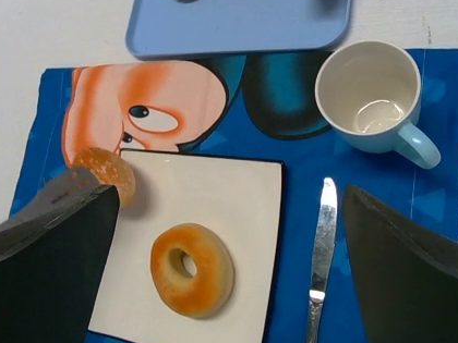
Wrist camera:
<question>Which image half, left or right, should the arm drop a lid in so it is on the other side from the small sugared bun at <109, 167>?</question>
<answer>right</answer>
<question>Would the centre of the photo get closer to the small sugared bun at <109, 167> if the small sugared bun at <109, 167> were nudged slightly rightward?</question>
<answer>yes</answer>
